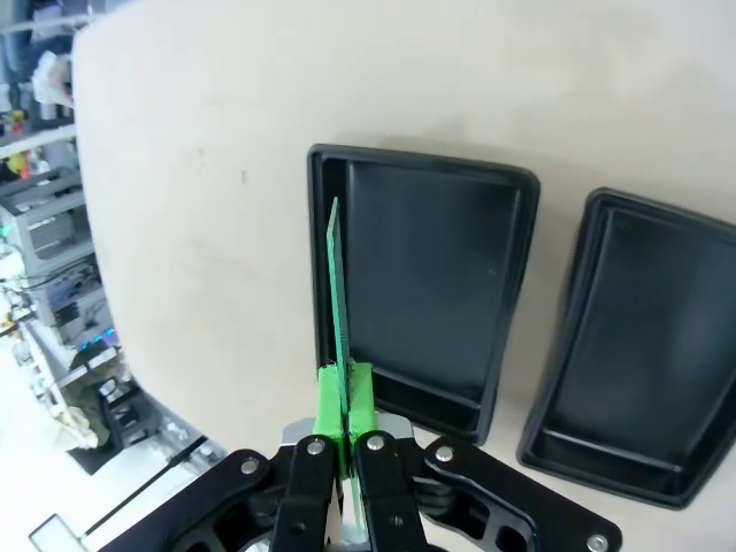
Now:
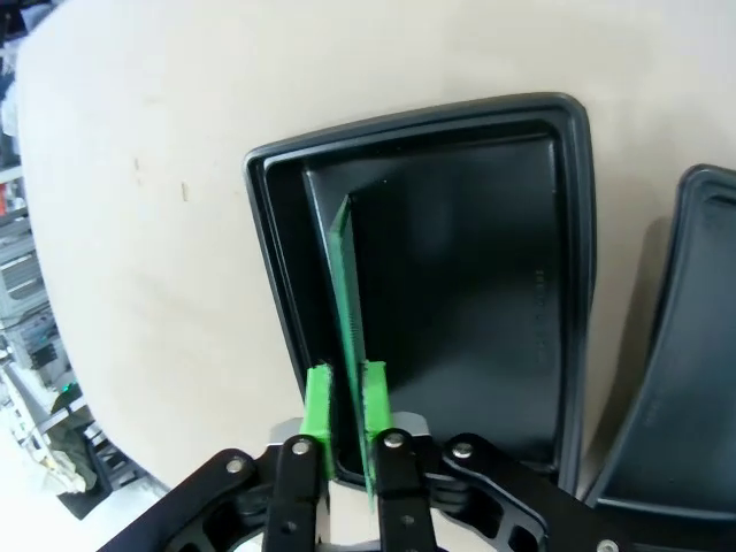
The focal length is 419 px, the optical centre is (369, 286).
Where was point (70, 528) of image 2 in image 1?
[80, 484]
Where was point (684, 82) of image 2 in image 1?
[610, 126]
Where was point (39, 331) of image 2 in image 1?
[60, 291]
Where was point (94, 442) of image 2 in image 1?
[109, 399]
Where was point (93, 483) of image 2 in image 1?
[106, 439]
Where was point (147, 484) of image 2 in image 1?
[157, 443]
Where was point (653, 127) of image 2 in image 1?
[583, 158]
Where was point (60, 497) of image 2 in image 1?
[71, 452]
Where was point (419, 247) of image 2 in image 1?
[418, 230]
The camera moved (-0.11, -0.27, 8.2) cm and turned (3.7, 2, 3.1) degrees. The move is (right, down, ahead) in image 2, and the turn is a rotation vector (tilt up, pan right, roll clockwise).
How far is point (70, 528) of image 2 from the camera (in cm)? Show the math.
Same point in image 1: (80, 484)
Lens distortion: too large to triangulate
Estimated depth ≈ 212.4 cm
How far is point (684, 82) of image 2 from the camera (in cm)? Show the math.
Same point in image 1: (610, 126)
Lens distortion: too large to triangulate
Estimated depth ≈ 10.7 cm
